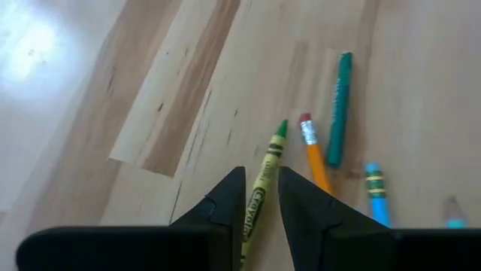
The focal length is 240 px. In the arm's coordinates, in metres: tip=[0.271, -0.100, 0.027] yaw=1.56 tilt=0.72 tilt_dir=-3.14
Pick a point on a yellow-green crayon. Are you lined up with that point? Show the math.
Yellow-green crayon: pixel (271, 160)
Spot straight below the gripper: (261, 190)
Offset right in the picture: about 0.007 m
Offset up in the picture: about 0.016 m
Picture right, in the arm's axes = (cos(yaw), sin(yaw)) = (cos(1.56), sin(1.56)) = (0.011, 1.000)
Picture up, in the arm's axes = (-sin(yaw), cos(yaw)) = (-1.000, 0.011)
Move = offset right * picture right + offset up * picture up = 0.007 * (0.011, 1.000) + 0.016 * (-1.000, 0.011) = (-0.016, 0.007) m
Goal = tip + move = (0.271, -0.100) + (-0.016, 0.007) = (0.255, -0.093) m
Distance to move = sqrt((-0.016)^2 + 0.007^2) = 0.017 m
Lined up (within 0.02 m)? 0.017 < 0.02, so yes
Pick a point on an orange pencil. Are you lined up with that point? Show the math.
Orange pencil: pixel (308, 127)
Spot straight below the gripper: (261, 190)
Offset right in the picture: about 0.030 m
Offset up in the picture: about 0.035 m
Picture right, in the arm's axes = (cos(yaw), sin(yaw)) = (cos(1.56), sin(1.56)) = (0.011, 1.000)
Picture up, in the arm's axes = (-sin(yaw), cos(yaw)) = (-1.000, 0.011)
Move = offset right * picture right + offset up * picture up = 0.030 * (0.011, 1.000) + 0.035 * (-1.000, 0.011) = (-0.035, 0.030) m
Goal = tip + move = (0.271, -0.100) + (-0.035, 0.030) = (0.236, -0.070) m
Distance to move = sqrt((-0.035)^2 + 0.030^2) = 0.046 m
Lined up (within 0.02 m)? 0.046 >= 0.02, so no
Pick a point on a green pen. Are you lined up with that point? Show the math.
Green pen: pixel (341, 100)
Spot straight below the gripper: (261, 190)
Offset right in the picture: about 0.051 m
Offset up in the picture: about 0.053 m
Picture right, in the arm's axes = (cos(yaw), sin(yaw)) = (cos(1.56), sin(1.56)) = (0.011, 1.000)
Picture up, in the arm's axes = (-sin(yaw), cos(yaw)) = (-1.000, 0.011)
Move = offset right * picture right + offset up * picture up = 0.051 * (0.011, 1.000) + 0.053 * (-1.000, 0.011) = (-0.052, 0.052) m
Goal = tip + move = (0.271, -0.100) + (-0.052, 0.052) = (0.219, -0.048) m
Distance to move = sqrt((-0.052)^2 + 0.052^2) = 0.074 m
Lined up (within 0.02 m)? 0.074 >= 0.02, so no
